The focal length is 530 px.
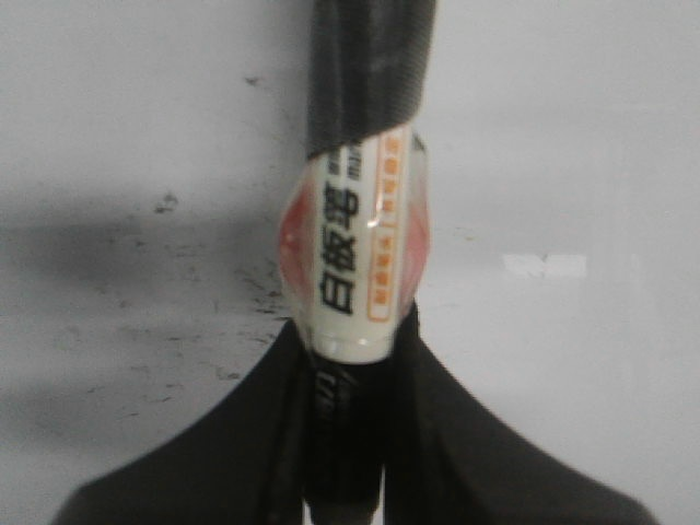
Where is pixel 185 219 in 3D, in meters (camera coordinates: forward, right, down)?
(0.140, -0.043, -0.005)

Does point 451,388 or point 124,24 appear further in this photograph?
point 124,24

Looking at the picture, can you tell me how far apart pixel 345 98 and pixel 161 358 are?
122 mm

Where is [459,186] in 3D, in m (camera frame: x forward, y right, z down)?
(0.134, 0.027, -0.013)

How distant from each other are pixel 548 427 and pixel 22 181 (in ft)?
0.59

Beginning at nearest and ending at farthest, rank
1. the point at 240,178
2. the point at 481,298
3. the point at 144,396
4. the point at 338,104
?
the point at 338,104
the point at 240,178
the point at 481,298
the point at 144,396

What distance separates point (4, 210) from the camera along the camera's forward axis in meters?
0.14

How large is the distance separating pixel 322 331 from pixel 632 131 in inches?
3.42

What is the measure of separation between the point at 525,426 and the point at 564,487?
134 mm

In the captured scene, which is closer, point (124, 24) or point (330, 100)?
point (330, 100)

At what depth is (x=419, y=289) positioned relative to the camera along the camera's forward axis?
0.504 ft

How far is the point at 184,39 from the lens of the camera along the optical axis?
11.4 cm

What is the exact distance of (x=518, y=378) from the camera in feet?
0.57

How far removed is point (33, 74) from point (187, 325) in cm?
7.9

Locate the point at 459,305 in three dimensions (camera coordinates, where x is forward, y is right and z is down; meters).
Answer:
(0.157, 0.032, 0.020)

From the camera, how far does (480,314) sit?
0.16m

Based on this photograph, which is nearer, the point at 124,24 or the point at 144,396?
the point at 124,24

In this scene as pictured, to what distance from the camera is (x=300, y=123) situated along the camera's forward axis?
0.12m

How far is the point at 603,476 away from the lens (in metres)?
0.21

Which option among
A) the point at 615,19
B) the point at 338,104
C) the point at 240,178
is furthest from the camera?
the point at 240,178

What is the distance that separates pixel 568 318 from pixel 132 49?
136mm

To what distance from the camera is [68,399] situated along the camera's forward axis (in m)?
0.18

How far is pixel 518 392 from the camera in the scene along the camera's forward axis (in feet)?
0.59
